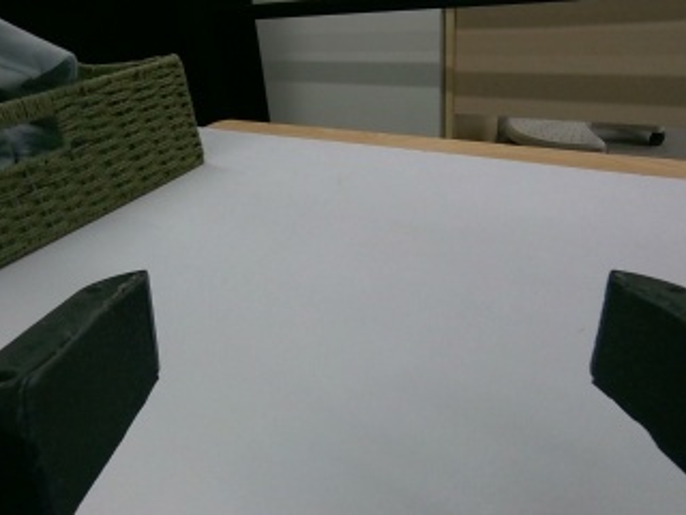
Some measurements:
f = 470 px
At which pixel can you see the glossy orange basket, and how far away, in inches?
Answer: The camera can't see the glossy orange basket from here.
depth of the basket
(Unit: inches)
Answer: Around 15.3 inches.
